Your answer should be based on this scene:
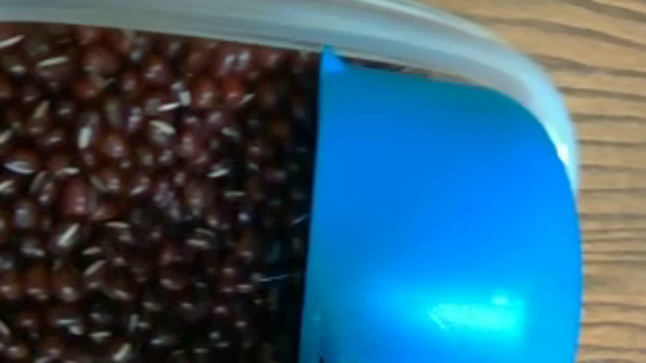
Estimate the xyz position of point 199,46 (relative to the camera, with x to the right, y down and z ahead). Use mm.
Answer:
(-25, -27, 133)

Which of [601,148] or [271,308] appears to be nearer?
[271,308]

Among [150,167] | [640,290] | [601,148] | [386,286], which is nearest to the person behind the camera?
[386,286]

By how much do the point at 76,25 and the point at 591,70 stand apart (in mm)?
189

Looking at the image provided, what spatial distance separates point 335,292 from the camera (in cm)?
10.6

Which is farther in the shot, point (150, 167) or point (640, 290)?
point (640, 290)

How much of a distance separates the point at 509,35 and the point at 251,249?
0.130m

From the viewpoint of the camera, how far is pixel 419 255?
0.347 feet

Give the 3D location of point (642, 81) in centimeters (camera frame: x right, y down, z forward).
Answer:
(12.4, -3.9, 25.6)

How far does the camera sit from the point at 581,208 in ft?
0.873

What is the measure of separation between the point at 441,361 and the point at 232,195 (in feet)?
0.188

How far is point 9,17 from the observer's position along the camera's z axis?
0.376 ft

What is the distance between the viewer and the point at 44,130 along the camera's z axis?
0.124 m

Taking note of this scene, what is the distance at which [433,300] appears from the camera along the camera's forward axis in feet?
0.344

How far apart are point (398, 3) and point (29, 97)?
11.7 centimetres

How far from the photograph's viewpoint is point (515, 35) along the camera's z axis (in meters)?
0.225

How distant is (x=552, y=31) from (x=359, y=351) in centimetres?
16.6

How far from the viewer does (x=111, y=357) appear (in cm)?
13.9

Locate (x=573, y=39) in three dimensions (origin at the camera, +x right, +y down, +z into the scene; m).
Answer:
(0.089, -0.050, 0.236)

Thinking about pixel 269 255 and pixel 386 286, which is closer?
pixel 386 286

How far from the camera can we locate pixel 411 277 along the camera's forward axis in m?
0.105

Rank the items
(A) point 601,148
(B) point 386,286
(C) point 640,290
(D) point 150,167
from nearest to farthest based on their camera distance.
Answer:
(B) point 386,286
(D) point 150,167
(A) point 601,148
(C) point 640,290

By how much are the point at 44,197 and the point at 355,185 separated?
6.1 cm
